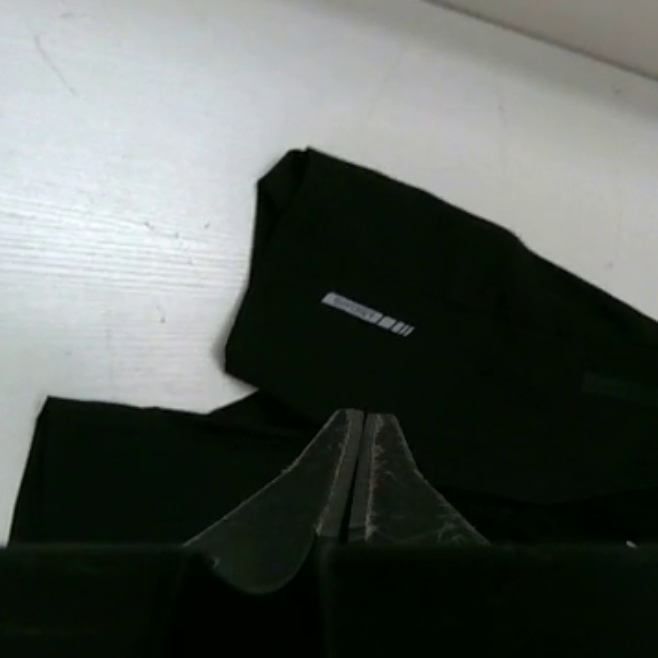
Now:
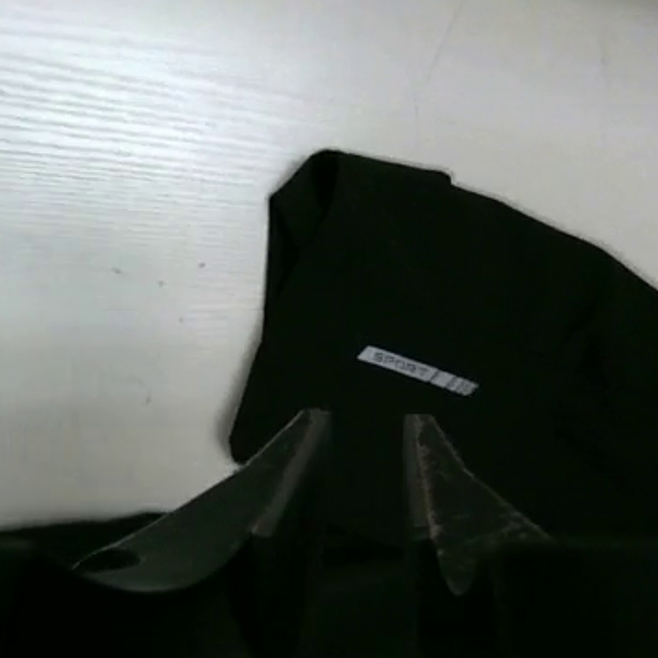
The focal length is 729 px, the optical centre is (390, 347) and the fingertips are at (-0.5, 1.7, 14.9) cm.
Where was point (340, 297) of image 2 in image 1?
[309, 255]
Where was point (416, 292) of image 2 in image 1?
[366, 255]
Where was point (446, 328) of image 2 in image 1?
[389, 283]
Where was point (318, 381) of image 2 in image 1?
[293, 320]
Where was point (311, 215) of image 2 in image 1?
[287, 189]
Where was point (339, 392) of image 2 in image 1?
[308, 328]
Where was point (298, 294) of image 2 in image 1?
[278, 250]
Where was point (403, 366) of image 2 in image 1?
[356, 310]
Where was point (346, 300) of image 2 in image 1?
[314, 257]
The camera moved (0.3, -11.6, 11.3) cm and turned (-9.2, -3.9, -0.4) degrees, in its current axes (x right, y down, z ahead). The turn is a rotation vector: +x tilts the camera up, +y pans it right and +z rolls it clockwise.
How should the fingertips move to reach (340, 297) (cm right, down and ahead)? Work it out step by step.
In image 1: (309, 255)
Lens distortion: small
Without the rotation = (309, 255) rotated by (9.2, 3.9, 0.4) degrees = (358, 133)
Parallax in y = 133 − 297 = -164 px
Pixels from centre = 133 − 347 = -214 px
Depth = (focal length × move down − pixels from centre × move ahead) ÷ parallax = (729 × (-11.6) − (-214) × 11.3) ÷ (-164) = (-8456.4 − (-2418.2)) ÷ (-164) = -6038.2 ÷ (-164) = 36.8 cm
Right of the camera = (x − centre x) × depth ÷ focal length = (340 − 390) × 36.8 ÷ 729 = -2.5 cm
Down from the camera = (y − centre y) × depth ÷ focal length = (297 − 347) × 36.8 ÷ 729 = -2.5 cm
Offset = (right, down, depth) − fingertips = (-2.5, -2.5, 36.8) − (-0.5, 1.7, 14.9) = (-2.0, -4.2, 21.9) cm
Would the fingertips close on that exact spot? no
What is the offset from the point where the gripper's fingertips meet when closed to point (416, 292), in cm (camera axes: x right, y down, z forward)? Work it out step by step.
In image 1: (366, 255)
Lens distortion: small
Without the rotation = (366, 255) rotated by (9.2, 3.9, 0.4) degrees = (417, 132)
Parallax in y = 132 − 292 = -160 px
Pixels from centre = 132 − 347 = -215 px
Depth = (focal length × move down − pixels from centre × move ahead) ÷ parallax = (729 × (-11.6) − (-215) × 11.3) ÷ (-160) = (-8456.4 − (-2429.5)) ÷ (-160) = -6026.9 ÷ (-160) = 37.7 cm
Right of the camera = (x − centre x) × depth ÷ focal length = (416 − 390) × 37.7 ÷ 729 = 1.3 cm
Down from the camera = (y − centre y) × depth ÷ focal length = (292 − 347) × 37.7 ÷ 729 = -2.8 cm
Offset = (right, down, depth) − fingertips = (1.3, -2.8, 37.7) − (-0.5, 1.7, 14.9) = (1.8, -4.5, 22.8) cm
Would the fingertips close on that exact spot? no
